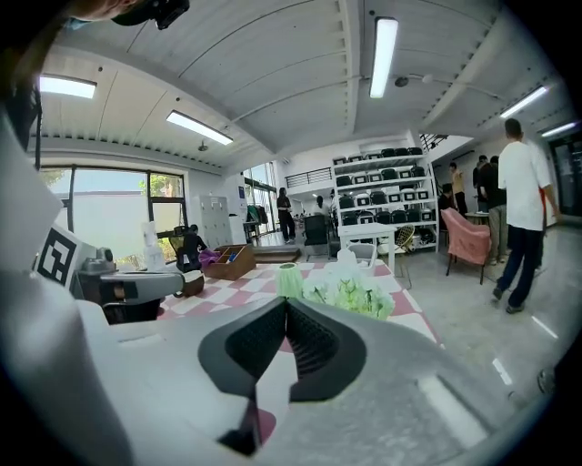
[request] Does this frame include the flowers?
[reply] Yes.
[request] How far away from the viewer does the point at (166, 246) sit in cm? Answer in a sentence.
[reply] The point at (166, 246) lies at roughly 260 centimetres from the camera.
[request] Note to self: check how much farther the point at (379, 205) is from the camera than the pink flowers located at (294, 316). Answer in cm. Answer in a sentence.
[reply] This photo doesn't show any pink flowers.
